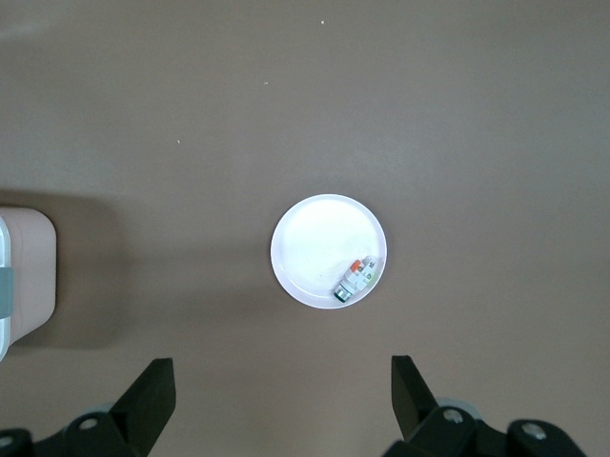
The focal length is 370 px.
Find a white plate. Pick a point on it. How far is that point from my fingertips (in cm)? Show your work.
Where the fingertips would meet: pixel (282, 364), depth ≈ 16.4 cm
White plate: pixel (327, 232), depth ≈ 59.9 cm
Ahead = object depth - fingertip depth = 59.9 - 16.4 = 43.5 cm
Right of the fingertips ≈ 4.4 cm
Down from the fingertips ≈ -5.5 cm
Total distance = sqrt(ahead^2 + right^2 + down^2) = sqrt(43.5^2 + 4.4^2 + (-5.5)^2) = 44.1 cm
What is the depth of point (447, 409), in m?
0.11
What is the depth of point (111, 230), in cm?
60.2
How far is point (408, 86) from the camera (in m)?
0.58
